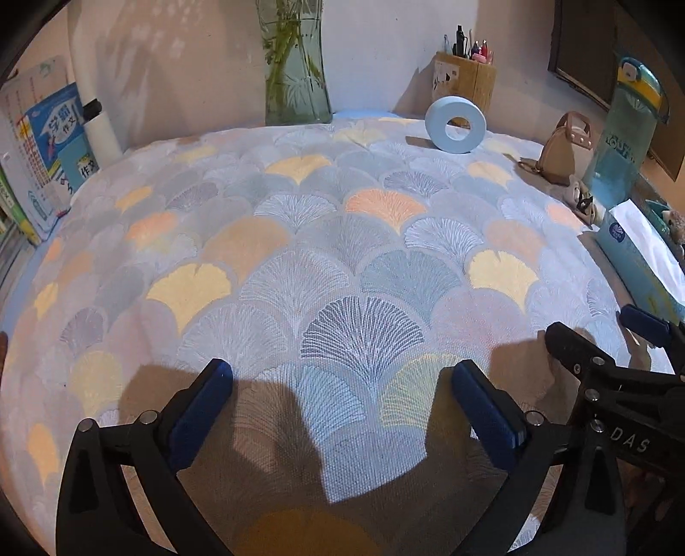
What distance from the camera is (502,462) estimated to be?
0.181ft

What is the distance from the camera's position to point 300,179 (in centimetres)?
21.9

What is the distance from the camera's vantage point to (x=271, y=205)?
19.6cm

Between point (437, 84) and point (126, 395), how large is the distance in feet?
1.489

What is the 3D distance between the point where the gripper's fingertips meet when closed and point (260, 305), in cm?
4.8

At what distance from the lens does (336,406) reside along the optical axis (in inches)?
3.85

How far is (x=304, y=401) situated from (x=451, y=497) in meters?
0.073

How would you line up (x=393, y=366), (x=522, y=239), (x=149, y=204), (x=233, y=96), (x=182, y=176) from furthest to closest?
(x=233, y=96)
(x=182, y=176)
(x=149, y=204)
(x=522, y=239)
(x=393, y=366)

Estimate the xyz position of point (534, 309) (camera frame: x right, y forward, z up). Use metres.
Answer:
(0.113, 0.123, -0.013)

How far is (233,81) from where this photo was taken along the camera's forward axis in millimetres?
291

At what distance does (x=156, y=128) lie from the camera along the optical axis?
1.031ft

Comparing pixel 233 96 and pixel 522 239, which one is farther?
pixel 233 96

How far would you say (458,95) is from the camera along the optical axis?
0.264m

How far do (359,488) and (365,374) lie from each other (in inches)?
1.90

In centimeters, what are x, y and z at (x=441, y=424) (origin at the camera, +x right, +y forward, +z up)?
(4.1, 9.0, -5.6)

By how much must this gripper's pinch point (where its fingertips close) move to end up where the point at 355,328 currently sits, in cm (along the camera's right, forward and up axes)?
(0.7, -1.1, 1.6)

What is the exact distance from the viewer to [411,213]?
17.3 centimetres

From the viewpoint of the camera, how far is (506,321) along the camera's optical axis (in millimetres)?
117

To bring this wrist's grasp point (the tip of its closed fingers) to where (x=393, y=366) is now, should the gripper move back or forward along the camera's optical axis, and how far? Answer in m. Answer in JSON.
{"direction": "back", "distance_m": 0.023}

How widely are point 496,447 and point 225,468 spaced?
99mm

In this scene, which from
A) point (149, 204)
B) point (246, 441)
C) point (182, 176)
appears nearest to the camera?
point (246, 441)

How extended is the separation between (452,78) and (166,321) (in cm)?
40.9

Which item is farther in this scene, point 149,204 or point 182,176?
point 182,176

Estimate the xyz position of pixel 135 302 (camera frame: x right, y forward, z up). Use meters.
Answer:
(-0.135, 0.136, -0.011)

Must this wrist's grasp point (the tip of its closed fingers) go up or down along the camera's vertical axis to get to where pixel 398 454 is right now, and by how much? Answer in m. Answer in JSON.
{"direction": "down", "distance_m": 0.030}

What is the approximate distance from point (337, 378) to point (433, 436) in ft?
0.155

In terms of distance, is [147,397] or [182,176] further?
[182,176]
